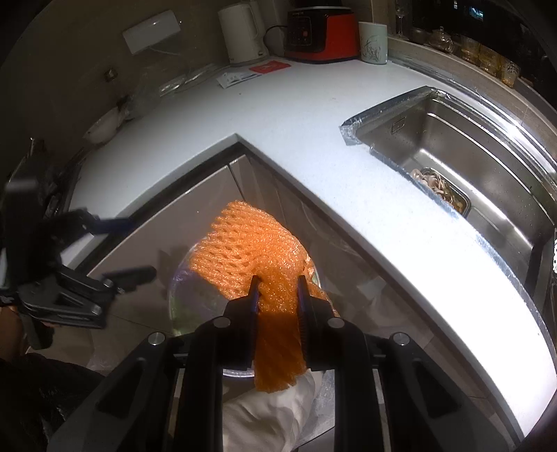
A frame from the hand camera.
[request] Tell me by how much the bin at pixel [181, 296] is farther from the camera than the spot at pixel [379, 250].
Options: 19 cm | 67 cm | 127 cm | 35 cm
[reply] 19 cm
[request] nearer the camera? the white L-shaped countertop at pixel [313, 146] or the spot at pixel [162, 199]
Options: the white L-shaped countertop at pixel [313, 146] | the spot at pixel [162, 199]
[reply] the white L-shaped countertop at pixel [313, 146]
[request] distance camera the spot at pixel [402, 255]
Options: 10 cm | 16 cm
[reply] 16 cm
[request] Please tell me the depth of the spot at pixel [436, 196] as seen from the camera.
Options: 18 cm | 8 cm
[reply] 18 cm
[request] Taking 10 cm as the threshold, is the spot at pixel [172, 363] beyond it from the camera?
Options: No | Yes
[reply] No
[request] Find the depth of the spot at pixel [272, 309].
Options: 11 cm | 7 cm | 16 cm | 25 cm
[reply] 11 cm
